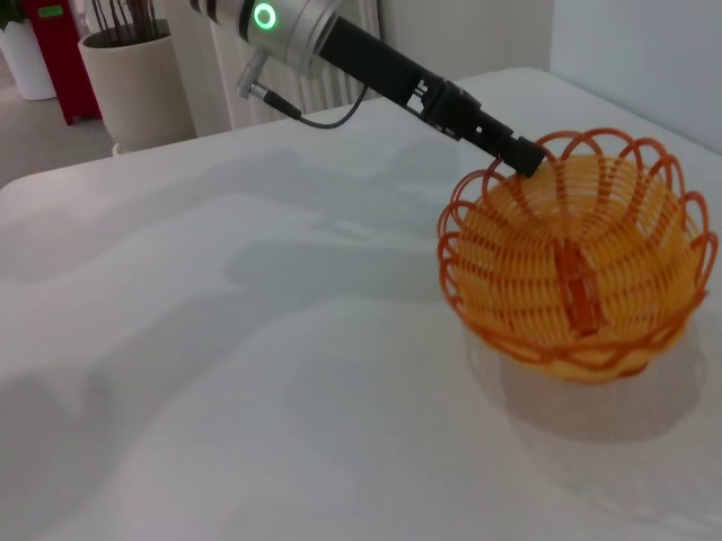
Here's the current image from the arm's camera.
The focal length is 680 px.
The surface at (433,357) and the surface at (556,65): which one is nearer to the camera? Answer in JSON.
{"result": "surface at (433,357)"}
what depth is the surface at (305,140) at
Answer in centimeters. Answer in JSON.
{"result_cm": 66.5}
What depth would a depth sensor at the camera report for the surface at (476,514) in centimeters? Answer in JSON.
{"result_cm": 29.4}
Which one's nearer, the surface at (40,78) or the surface at (210,92)? Answer in JSON.
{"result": "surface at (210,92)"}
Estimate how far the surface at (40,78) lies from the surface at (305,140) in the physical scene. Answer in centimeters. Answer in JSON.
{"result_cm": 246.7}
Between the surface at (556,65) and the surface at (433,357), how far is it in centimeters? Answer in JSON.
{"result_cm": 48.8}
depth from camera for the surface at (352,269)
Answer in centimeters. Answer in JSON.
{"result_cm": 46.3}
How far is the surface at (476,514) to the surface at (352,269) in centimeters? Answer in JSON.
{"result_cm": 20.7}
